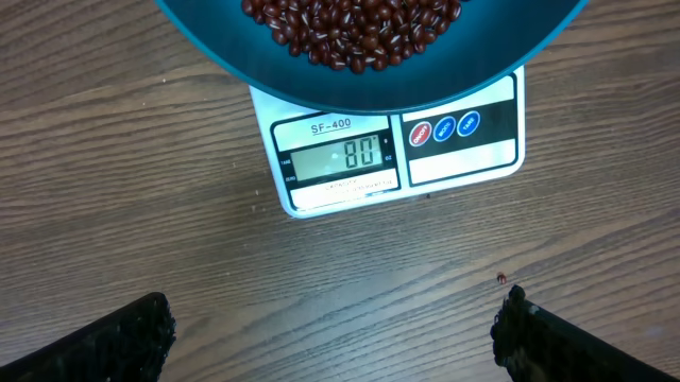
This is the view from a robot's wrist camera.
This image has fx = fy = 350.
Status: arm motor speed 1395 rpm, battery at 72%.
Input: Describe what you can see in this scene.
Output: A white digital kitchen scale sits on a brown wood-grain surface, with a blue bowl of small, shiny dark brown pieces over it. Two black gripper fingers reach in from the bottom corners. A tiny reddish-brown speck lies on the surface towards the right.
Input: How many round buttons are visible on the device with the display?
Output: Three
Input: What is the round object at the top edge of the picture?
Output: A blue bowl
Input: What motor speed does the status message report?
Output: The arm motor speed is reported as 1395 rpm.
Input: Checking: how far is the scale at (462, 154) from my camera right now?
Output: 20.9 centimeters.
